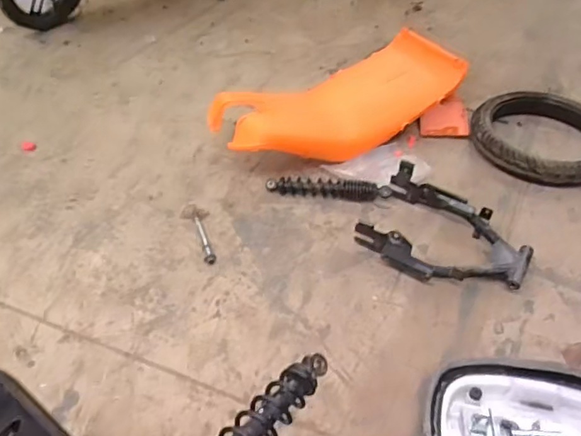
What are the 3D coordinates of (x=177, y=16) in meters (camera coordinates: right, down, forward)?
(-0.437, -0.780, 1.943)

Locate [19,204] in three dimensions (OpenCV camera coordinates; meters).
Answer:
(-0.634, -0.032, 1.176)

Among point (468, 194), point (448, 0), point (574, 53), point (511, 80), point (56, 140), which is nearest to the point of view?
point (468, 194)

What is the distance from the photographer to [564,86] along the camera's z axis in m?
1.586

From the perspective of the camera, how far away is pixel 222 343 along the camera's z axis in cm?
92.4

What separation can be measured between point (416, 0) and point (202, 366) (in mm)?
1754

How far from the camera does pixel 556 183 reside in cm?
121.9

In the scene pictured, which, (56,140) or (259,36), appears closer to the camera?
(56,140)

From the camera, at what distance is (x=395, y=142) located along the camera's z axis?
1345 mm

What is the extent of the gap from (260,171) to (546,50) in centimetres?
119.0

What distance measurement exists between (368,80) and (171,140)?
1.802 ft

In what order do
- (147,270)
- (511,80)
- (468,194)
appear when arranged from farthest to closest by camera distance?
(511,80)
(468,194)
(147,270)

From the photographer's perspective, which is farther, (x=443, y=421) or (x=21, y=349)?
(x=21, y=349)

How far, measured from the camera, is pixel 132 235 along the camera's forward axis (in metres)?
1.114

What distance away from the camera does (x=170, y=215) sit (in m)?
1.155

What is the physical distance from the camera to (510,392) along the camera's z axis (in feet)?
2.792

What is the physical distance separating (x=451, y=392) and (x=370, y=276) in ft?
0.927

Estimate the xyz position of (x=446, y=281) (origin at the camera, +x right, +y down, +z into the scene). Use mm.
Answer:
(319, 130, 1029)

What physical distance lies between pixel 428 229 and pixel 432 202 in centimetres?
6.2

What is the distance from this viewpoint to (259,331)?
94.4 centimetres

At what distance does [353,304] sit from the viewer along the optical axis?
0.989 m

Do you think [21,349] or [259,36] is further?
[259,36]

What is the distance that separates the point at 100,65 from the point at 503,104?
1260mm
